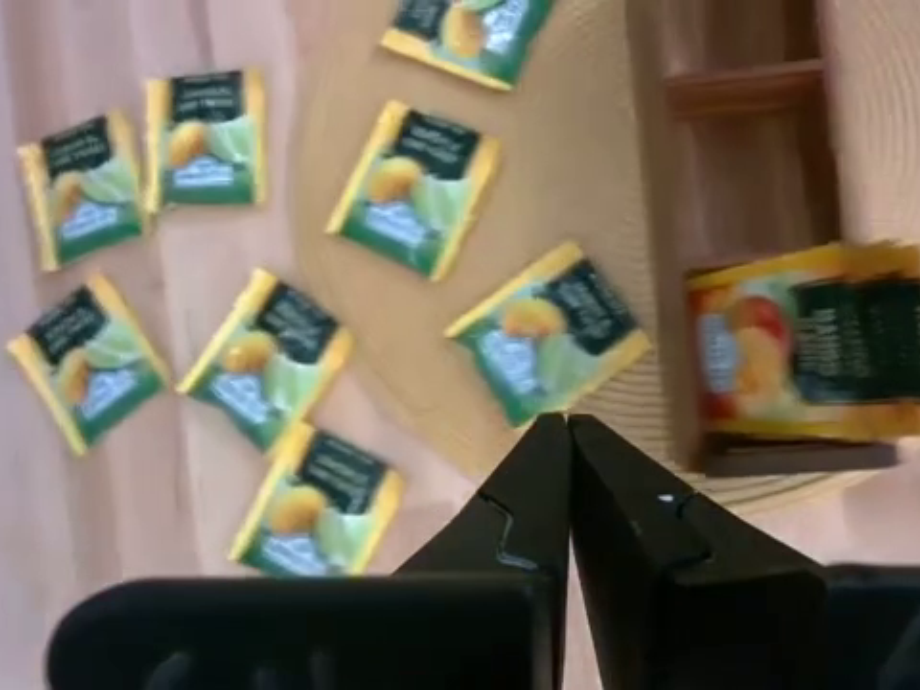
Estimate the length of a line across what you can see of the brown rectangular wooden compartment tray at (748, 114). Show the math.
Physical size ≈ 7.9 cm
Opposite edges: (652, 247), (843, 222)
Apparent size = √((843 - 652)² + (247 - 222)²) = 193 px
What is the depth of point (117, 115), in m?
0.341
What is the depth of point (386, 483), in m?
0.302
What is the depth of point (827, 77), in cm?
25.0
